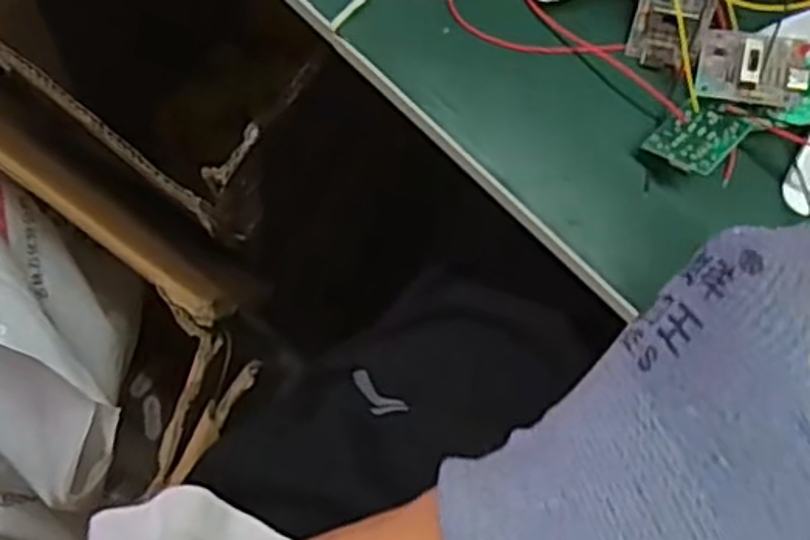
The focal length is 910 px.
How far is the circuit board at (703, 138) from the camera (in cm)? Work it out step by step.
Endpoints: (642, 142), (742, 141)
Physical size ~ 3.6 cm
Apparent size = sqrt((742 - 642)**2 + (142 - 141)**2) = 100 px
Depth = focal length * physical size / apparent size = 910 * 3.6 / 100 = 32.8 cm
